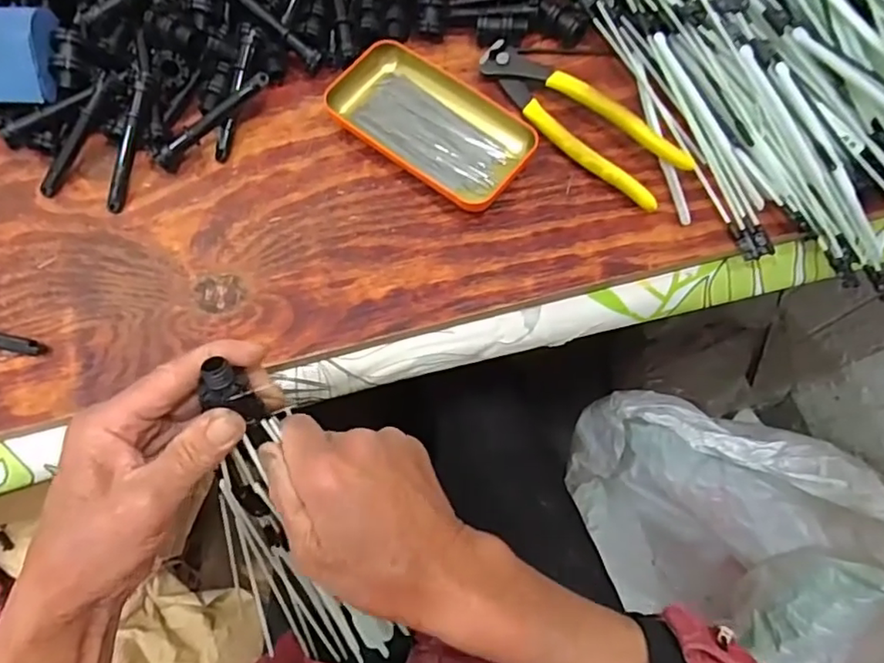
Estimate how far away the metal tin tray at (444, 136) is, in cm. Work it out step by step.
Edge pixels: (348, 68), (512, 179)
Real span ≈ 14.0 cm
Span in the image = sqrt((512 - 348)^2 + (179 - 68)^2) = 198 px
Focal length ≈ 600 px
Distance = focal length * real span / span in the image = 600 * 14.0 / 198 = 42.4 cm
